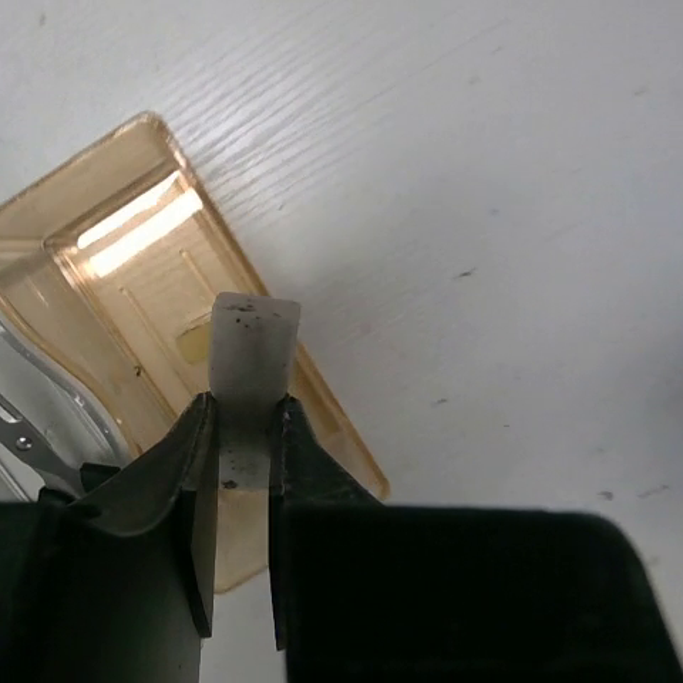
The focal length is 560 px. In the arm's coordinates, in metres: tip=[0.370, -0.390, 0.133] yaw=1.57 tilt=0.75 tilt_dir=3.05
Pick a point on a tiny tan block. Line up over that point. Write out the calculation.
Tiny tan block: pixel (194, 342)
Spot straight below the gripper: (250, 409)
Gap right in the picture ≈ -0.022 m
Gap up in the picture ≈ 0.003 m
Picture right, in the arm's axes = (cos(yaw), sin(yaw)) = (cos(1.57), sin(1.57)) = (0.001, 1.000)
Picture up, in the arm's axes = (-sin(yaw), cos(yaw)) = (-1.000, 0.001)
Move = gap right × picture right + gap up × picture up = -0.022 × (0.001, 1.000) + 0.003 × (-1.000, 0.001) = (-0.003, -0.022) m
Target = tip + move = (0.370, -0.390) + (-0.003, -0.022) = (0.367, -0.412) m
Length of the move = √((-0.003)² + (-0.022)²) = 0.022 m
Lined up to begin with (within 0.02 m)? 0.022 ≥ 0.02, so no
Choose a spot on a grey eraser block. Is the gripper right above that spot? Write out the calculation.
Grey eraser block: pixel (251, 356)
Spot straight below the gripper: (250, 409)
Gap right in the picture ≈ 0.000 m
Gap up in the picture ≈ 0.015 m
Picture right, in the arm's axes = (cos(yaw), sin(yaw)) = (cos(1.57), sin(1.57)) = (0.001, 1.000)
Picture up, in the arm's axes = (-sin(yaw), cos(yaw)) = (-1.000, 0.001)
Move = gap right × picture right + gap up × picture up = 0.000 × (0.001, 1.000) + 0.015 × (-1.000, 0.001) = (-0.015, 0.000) m
Target = tip + move = (0.370, -0.390) + (-0.015, 0.000) = (0.355, -0.390) m
Length of the move = √((-0.015)² + 0.000²) = 0.015 m
Lined up (within 0.02 m)? 0.015 < 0.02, so yes
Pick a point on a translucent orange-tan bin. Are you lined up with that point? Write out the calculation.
Translucent orange-tan bin: pixel (40, 256)
Spot straight below the gripper: (250, 409)
Gap right in the picture ≈ -0.089 m
Gap up in the picture ≈ 0.042 m
Picture right, in the arm's axes = (cos(yaw), sin(yaw)) = (cos(1.57), sin(1.57)) = (0.001, 1.000)
Picture up, in the arm's axes = (-sin(yaw), cos(yaw)) = (-1.000, 0.001)
Move = gap right × picture right + gap up × picture up = -0.089 × (0.001, 1.000) + 0.042 × (-1.000, 0.001) = (-0.042, -0.089) m
Target = tip + move = (0.370, -0.390) + (-0.042, -0.089) = (0.328, -0.479) m
Length of the move = √((-0.042)² + (-0.089)²) = 0.098 m
Lined up (within 0.02 m)? 0.098 ≥ 0.02, so no
